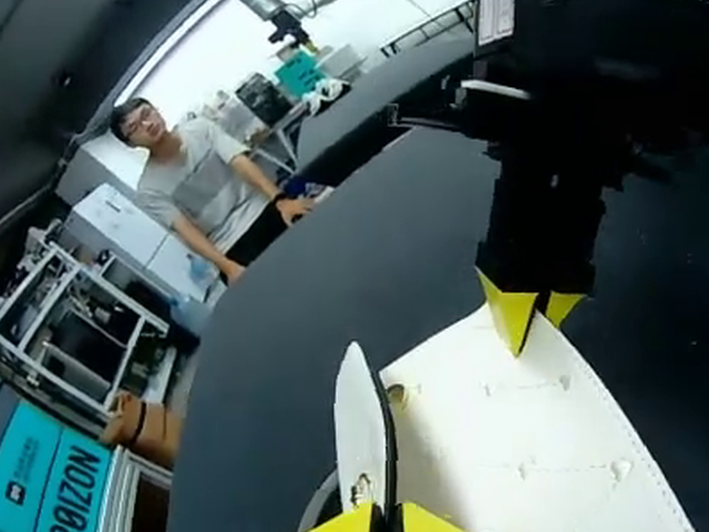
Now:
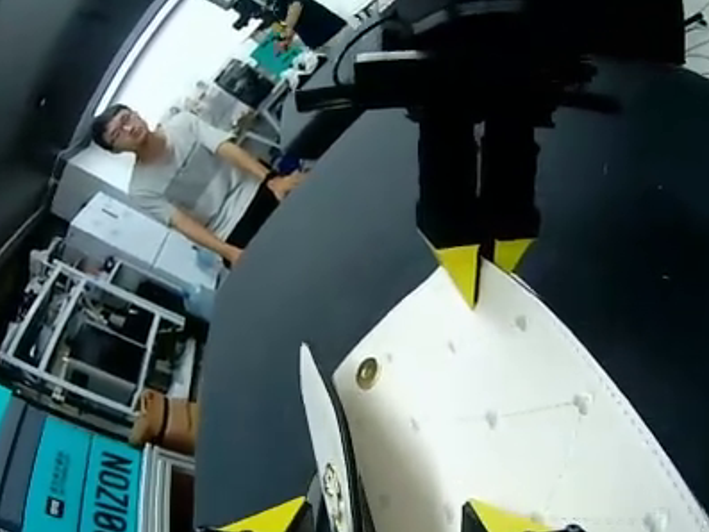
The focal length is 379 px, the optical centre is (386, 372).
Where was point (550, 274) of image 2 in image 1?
[591, 334]
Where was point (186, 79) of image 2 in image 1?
[207, 86]
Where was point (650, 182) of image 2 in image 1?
[685, 254]
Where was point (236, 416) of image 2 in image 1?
[225, 434]
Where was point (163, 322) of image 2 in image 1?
[147, 325]
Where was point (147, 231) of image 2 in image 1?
[146, 230]
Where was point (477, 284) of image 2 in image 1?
[526, 333]
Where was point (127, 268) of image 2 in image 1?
[120, 265]
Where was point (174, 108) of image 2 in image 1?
[191, 112]
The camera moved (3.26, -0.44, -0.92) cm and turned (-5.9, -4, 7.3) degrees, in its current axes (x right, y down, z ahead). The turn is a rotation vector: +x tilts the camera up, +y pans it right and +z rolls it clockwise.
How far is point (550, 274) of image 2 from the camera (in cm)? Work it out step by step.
In image 1: (591, 334)
Lens distortion: too large to triangulate
Estimated depth ~ 19.7 cm
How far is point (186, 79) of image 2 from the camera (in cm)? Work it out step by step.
In image 1: (207, 86)
Lens distortion: too large to triangulate
Estimated depth ~ 314.7 cm
